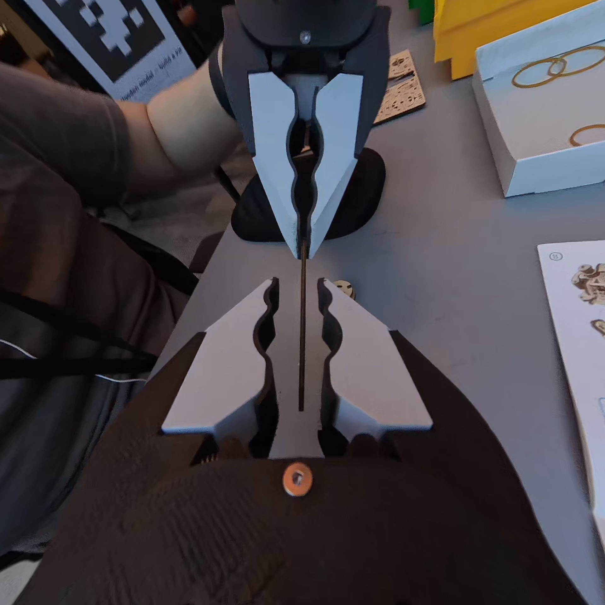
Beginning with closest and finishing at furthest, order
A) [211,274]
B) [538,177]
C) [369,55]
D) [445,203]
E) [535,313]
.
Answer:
[369,55] → [535,313] → [538,177] → [445,203] → [211,274]

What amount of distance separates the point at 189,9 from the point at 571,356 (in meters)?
1.598

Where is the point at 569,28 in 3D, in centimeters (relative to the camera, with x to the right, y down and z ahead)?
(25.2, -25.9, 24.0)

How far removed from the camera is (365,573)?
0.039m

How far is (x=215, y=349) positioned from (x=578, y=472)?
0.181m

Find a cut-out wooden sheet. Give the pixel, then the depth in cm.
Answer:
[404,88], 32.9 cm

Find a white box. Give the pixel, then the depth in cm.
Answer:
[540,131], 22.3 cm

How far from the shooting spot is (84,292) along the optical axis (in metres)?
0.255

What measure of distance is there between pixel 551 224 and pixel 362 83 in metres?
0.166

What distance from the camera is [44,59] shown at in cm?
263.9

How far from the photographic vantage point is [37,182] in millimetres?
243

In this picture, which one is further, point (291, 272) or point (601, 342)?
point (291, 272)

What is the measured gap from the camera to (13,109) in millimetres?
238

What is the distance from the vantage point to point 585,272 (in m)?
0.160

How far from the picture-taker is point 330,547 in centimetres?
4.2

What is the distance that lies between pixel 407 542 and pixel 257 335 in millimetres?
68

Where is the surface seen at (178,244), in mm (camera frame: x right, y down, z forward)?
(-879, -413, 1795)

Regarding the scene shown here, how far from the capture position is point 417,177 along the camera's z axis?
0.255 meters

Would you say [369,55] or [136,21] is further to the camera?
[136,21]
